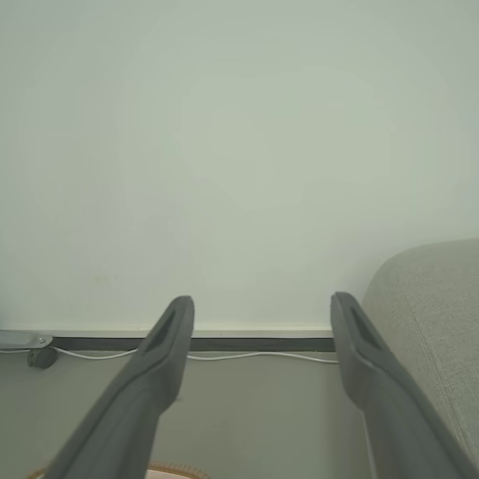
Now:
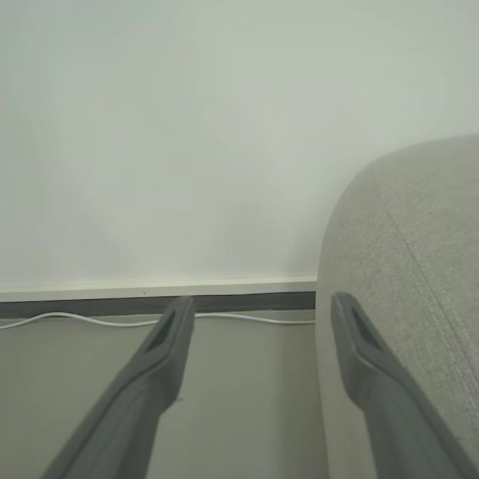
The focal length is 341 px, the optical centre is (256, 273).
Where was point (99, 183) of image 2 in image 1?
[201, 255]
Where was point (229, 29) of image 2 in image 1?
[302, 166]
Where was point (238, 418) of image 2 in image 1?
[297, 431]
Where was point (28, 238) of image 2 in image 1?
[142, 291]
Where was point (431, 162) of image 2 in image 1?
[429, 263]
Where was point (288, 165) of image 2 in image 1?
[336, 247]
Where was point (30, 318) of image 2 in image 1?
[129, 351]
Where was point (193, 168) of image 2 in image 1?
[269, 247]
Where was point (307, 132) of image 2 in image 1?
[350, 226]
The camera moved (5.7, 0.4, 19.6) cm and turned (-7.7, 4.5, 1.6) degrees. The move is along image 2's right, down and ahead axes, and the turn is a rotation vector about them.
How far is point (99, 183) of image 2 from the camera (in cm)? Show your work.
In image 1: (201, 255)
Lens distortion: small
Corrected for the turn = (201, 255) rotated by (7.7, -4.5, -1.6) degrees = (171, 210)
Shift in x = 171 − 99 = 72 px
Pixels from centre = 171 − 256 = -85 px
Depth = (focal length × move right − pixels from centre × move ahead) / shift = (341 × 5.7 − (-85) × 19.6) / 72 = (1943.7 − (-1666)) / 72 = 3609.7 / 72 = 50.1 cm
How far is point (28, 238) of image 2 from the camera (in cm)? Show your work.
In image 1: (142, 291)
Lens distortion: small
Corrected for the turn = (142, 291) rotated by (7.7, -4.5, -1.6) degrees = (111, 249)
Shift in x = 111 − 28 = 83 px
Pixels from centre = 111 − 256 = -145 px
Depth = (focal length × move right − pixels from centre × move ahead) / shift = (341 × 5.7 − (-145) × 19.6) / 83 = (1943.7 − (-2842)) / 83 = 4785.7 / 83 = 57.7 cm
